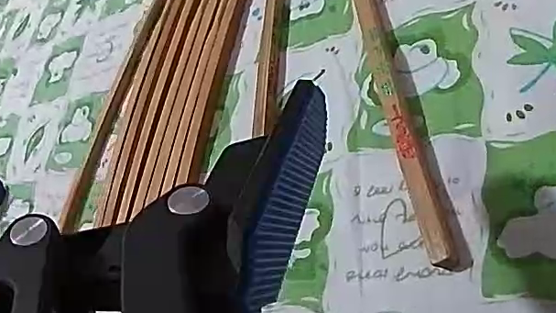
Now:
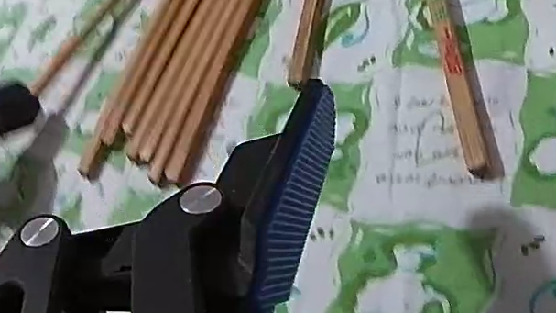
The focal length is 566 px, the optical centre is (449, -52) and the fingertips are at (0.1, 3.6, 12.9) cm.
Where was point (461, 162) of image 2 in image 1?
[425, 256]
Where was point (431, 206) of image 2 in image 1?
[403, 301]
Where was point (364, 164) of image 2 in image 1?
[332, 262]
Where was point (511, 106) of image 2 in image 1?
[473, 185]
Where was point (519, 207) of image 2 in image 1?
[492, 298]
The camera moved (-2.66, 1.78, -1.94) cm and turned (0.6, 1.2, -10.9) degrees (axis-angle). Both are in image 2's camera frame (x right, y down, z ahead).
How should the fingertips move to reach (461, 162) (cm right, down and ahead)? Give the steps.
Same point in image 1: (425, 256)
Lens distortion: too large to triangulate
Depth by eye ~ 14.8 cm
Right of the camera ~ 0.3 cm
Down from the camera ~ 5.9 cm
From the fingertips = (right, down, depth) - fingertips = (0.3, 5.9, 14.8) - (0.1, 3.6, 12.9) = (0.2, 2.3, 1.9) cm
Would the fingertips close on that exact spot? no
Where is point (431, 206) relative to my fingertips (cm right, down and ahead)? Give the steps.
Same point in image 1: (403, 301)
Lens distortion: too large to triangulate
Depth by eye ~ 14.1 cm
Right of the camera ~ -0.5 cm
Down from the camera ~ 6.9 cm
From the fingertips = (right, down, depth) - fingertips = (-0.5, 6.9, 14.1) - (0.1, 3.6, 12.9) = (-0.6, 3.3, 1.2) cm
Would the fingertips close on that exact spot? no
